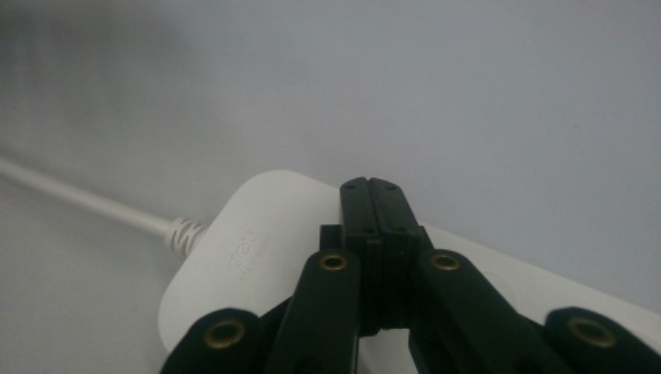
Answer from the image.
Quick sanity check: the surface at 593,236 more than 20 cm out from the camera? Nope
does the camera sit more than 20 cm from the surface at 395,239 Nope
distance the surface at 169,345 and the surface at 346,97 The distance is about 15 cm.
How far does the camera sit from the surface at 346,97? 19 cm from the camera.
